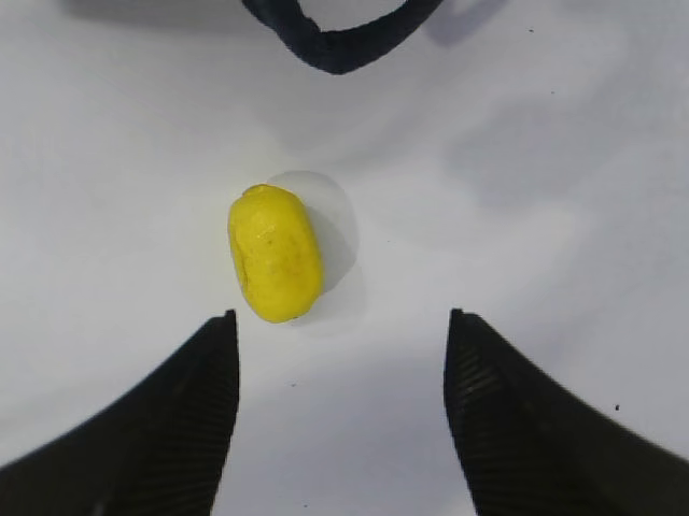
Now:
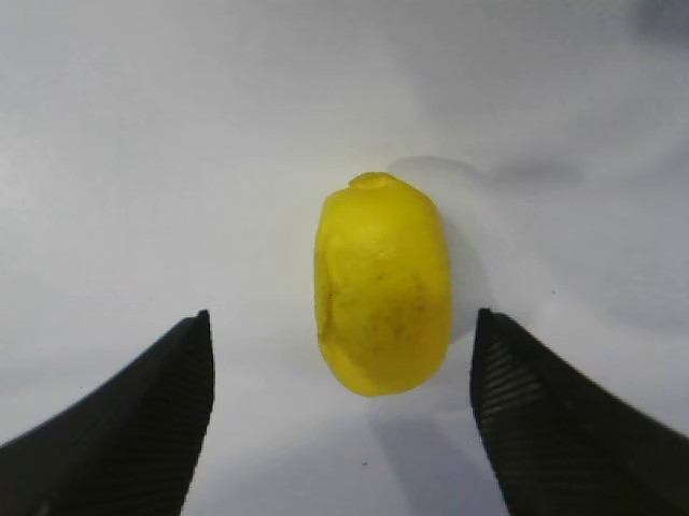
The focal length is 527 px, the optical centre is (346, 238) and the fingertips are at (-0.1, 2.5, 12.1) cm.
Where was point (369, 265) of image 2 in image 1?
[262, 236]
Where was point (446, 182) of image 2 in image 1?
[304, 184]
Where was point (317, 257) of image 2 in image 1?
[230, 240]
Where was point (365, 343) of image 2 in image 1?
[269, 284]
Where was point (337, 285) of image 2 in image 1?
[246, 253]
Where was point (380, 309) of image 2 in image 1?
[274, 260]
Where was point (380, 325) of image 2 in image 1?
[276, 269]
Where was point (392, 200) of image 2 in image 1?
[269, 197]
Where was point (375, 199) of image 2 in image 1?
[258, 199]
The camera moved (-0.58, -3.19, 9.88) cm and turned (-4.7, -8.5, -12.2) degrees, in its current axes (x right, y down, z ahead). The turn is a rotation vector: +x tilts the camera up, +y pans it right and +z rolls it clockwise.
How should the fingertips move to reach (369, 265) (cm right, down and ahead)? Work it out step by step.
In image 1: (262, 236)
Lens distortion: small
Corrected for the turn = (262, 236) rotated by (4.7, 8.5, 12.2) degrees = (347, 184)
Shift in y = 184 - 265 = -81 px
Pixels from centre = 184 - 238 = -54 px
Depth = (focal length * move down - pixels from centre * move ahead) / shift = (527 * (-3.19) - (-54) * 9.88) / (-81) = (-1681.13 - (-533.52)) / (-81) = -1147.61 / (-81) = 14.2 cm
Right of the camera = (x - centre x) * depth / focal length = (369 - 346) * 14.2 / 527 = 0.6 cm
Down from the camera = (y - centre y) * depth / focal length = (265 - 238) * 14.2 / 527 = 0.7 cm
From the fingertips = (right, down, depth) - fingertips = (0.6, 0.7, 14.2) - (-0.1, 2.5, 12.1) = (0.7, -1.8, 2.1) cm
If I closed now, would that point be between the fingertips? no
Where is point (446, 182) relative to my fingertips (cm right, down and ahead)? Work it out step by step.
In image 1: (304, 184)
Lens distortion: small
Corrected for the turn = (304, 184) rotated by (4.7, 8.5, 12.2) degrees = (399, 141)
Shift in x = 399 - 446 = -47 px
Pixels from centre = 399 - 346 = 53 px
Depth = (focal length * move right - pixels from centre * move ahead) / shift = (527 * (-0.58) - 53 * 9.88) / (-47) = (-305.66 - 523.64) / (-47) = -829.3 / (-47) = 17.6 cm
Right of the camera = (x - centre x) * depth / focal length = (446 - 346) * 17.6 / 527 = 3.3 cm
Down from the camera = (y - centre y) * depth / focal length = (182 - 238) * 17.6 / 527 = -1.9 cm
From the fingertips = (right, down, depth) - fingertips = (3.3, -1.9, 17.6) - (-0.1, 2.5, 12.1) = (3.4, -4.4, 5.5) cm
If I closed now, would that point be between the fingertips? no
